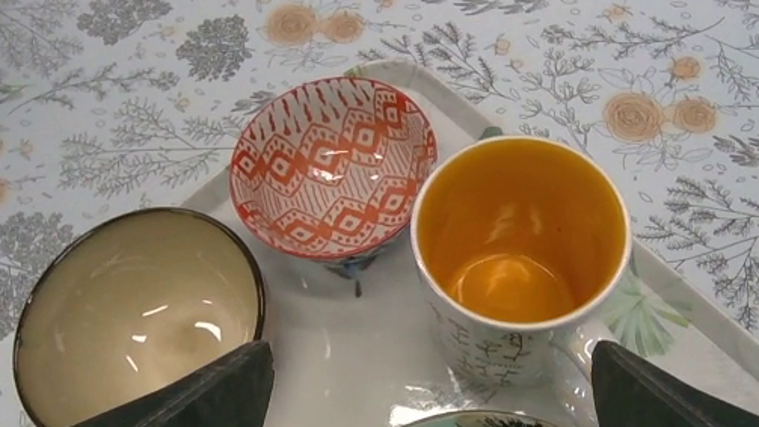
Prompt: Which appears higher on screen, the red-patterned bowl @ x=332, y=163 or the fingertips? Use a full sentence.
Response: The red-patterned bowl @ x=332, y=163 is higher in the 2D image.

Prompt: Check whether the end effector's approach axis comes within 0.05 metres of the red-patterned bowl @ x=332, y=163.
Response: no

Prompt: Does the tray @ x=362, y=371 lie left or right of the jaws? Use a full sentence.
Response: With respect to the fingers, the tray @ x=362, y=371 is located on the left.

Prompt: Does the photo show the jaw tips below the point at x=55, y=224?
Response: Yes.

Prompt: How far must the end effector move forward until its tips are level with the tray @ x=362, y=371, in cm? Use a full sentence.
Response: Along the tool axis, the tray @ x=362, y=371 sits beyond the tool tip by 9.9 centimetres.

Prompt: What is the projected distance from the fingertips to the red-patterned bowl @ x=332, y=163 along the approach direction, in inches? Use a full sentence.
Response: Measured along the approach axis, the fingertips are short of the red-patterned bowl @ x=332, y=163 by 8.7 inches.

